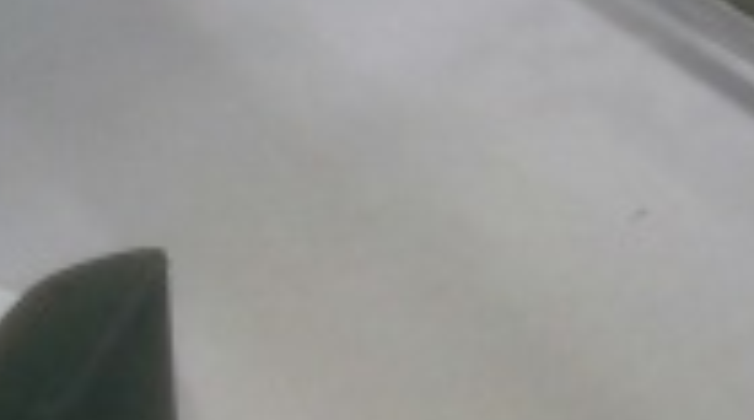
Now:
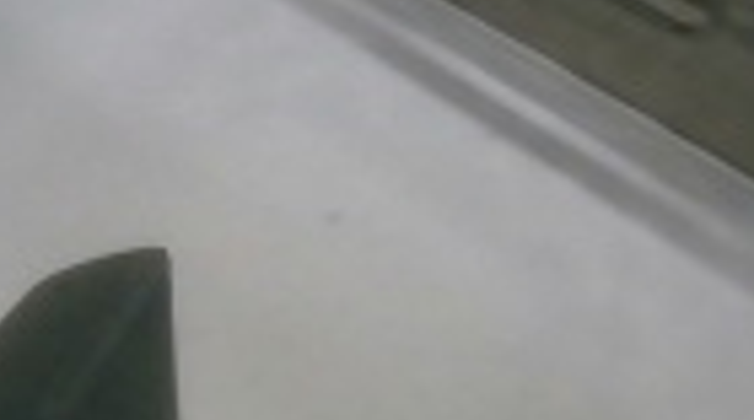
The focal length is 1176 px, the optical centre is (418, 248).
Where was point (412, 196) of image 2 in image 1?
[710, 199]
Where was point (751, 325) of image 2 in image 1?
out of view
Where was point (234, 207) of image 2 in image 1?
[533, 197]
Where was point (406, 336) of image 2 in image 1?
[710, 334]
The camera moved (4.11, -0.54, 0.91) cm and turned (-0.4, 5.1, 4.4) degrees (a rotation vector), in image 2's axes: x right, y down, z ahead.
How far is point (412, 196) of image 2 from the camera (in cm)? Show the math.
Match in image 1: (710, 199)
Lens distortion: small
Without the rotation = (710, 199) rotated by (0.4, -5.1, -4.4) degrees = (596, 174)
Shift in x = 596 - 412 = 184 px
Pixels from centre = 596 - 418 = 178 px
Depth = (focal length * move right - pixels from centre * move ahead) / shift = (1176 * 4.11 - 178 * 0.91) / 184 = (4833.36 - 161.98) / 184 = 4671.38 / 184 = 25.4 cm
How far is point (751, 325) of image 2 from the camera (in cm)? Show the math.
Match in image 1: out of view, so can't triangulate
Depth ~ 22.7 cm
